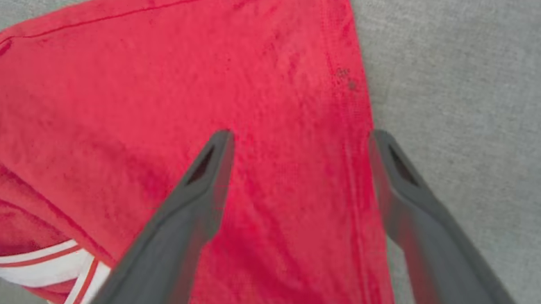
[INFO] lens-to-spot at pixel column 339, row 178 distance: 191 millimetres.
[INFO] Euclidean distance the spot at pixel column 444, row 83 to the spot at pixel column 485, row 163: 50 millimetres.
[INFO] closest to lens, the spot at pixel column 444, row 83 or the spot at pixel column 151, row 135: The spot at pixel column 444, row 83.
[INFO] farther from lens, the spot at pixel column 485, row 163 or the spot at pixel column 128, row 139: The spot at pixel column 128, row 139.
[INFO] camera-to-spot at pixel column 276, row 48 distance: 187 millimetres.
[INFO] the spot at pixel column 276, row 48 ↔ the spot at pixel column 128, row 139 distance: 103 millimetres.
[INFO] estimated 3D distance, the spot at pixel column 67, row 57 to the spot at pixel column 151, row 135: 72 millimetres.
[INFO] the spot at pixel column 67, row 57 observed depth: 209 millimetres.
